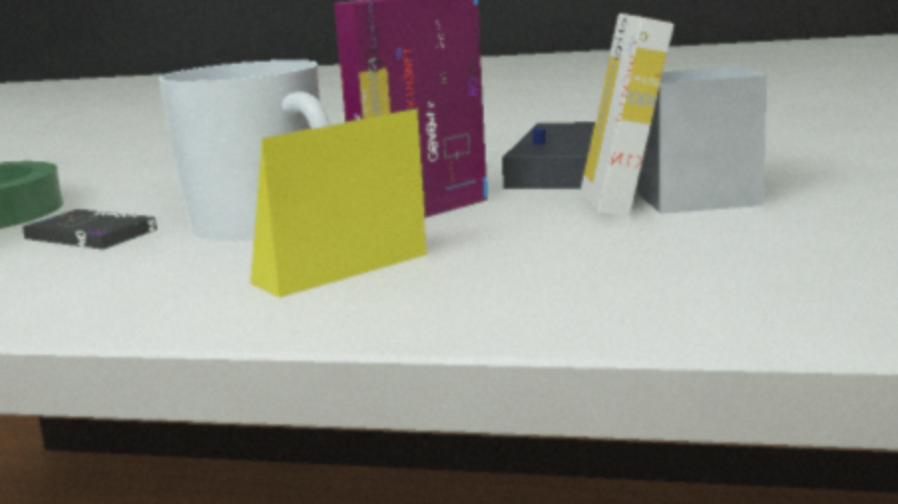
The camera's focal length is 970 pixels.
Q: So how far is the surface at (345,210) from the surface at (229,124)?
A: 96 mm
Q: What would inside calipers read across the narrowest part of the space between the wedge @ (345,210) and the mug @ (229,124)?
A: 37 mm
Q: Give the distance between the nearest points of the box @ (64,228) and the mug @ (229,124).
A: 19 mm
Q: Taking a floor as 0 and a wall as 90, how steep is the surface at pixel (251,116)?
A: 87 degrees
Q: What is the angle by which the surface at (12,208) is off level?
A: 90 degrees
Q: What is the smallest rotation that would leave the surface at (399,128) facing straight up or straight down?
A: 90 degrees
